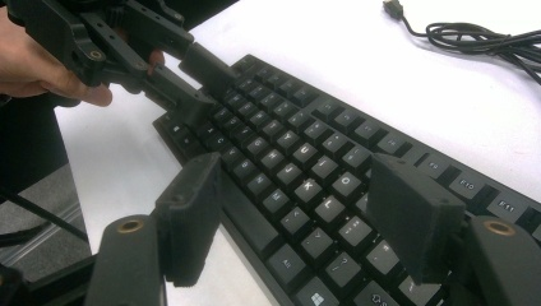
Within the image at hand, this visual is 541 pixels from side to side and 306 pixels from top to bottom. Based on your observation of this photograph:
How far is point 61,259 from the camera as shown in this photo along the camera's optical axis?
1036mm

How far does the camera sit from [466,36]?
0.249m

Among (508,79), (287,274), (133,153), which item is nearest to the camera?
(287,274)

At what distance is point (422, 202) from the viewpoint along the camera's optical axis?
0.232 ft

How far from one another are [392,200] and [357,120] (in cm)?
12.2

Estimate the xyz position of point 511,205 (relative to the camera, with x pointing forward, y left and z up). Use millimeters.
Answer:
(135, -118, -26)

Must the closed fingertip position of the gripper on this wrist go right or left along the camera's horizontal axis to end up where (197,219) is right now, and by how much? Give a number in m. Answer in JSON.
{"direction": "left", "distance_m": 0.028}

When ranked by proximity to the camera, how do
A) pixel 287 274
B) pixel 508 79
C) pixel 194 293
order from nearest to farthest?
pixel 287 274, pixel 194 293, pixel 508 79

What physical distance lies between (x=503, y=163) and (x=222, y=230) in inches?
7.38

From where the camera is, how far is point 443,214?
67 millimetres

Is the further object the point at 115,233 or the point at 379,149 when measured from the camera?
the point at 379,149

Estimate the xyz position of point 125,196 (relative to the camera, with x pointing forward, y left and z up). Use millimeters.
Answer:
(244, 128, -39)

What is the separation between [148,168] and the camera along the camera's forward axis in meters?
0.259

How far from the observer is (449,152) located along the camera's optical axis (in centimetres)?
18.8

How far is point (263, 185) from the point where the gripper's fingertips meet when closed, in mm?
76

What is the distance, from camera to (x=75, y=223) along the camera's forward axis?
1115 mm

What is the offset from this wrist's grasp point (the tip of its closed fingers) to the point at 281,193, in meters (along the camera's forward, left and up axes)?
(0.066, 0.002, -0.019)

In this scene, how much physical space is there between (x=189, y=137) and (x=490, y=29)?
11.42 inches

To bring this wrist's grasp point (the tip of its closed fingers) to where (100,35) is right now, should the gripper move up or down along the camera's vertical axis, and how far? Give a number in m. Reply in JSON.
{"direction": "up", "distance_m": 0.075}

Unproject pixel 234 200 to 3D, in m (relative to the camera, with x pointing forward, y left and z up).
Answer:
(0.188, 0.024, -0.032)

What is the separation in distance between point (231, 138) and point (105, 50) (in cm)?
10.5

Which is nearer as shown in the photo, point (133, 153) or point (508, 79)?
point (508, 79)

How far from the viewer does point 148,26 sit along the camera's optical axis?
0.201m

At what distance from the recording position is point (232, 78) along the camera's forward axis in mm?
214

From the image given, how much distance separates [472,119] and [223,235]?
0.197 metres

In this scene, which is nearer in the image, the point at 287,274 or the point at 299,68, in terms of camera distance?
the point at 287,274

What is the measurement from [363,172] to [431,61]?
0.149 meters
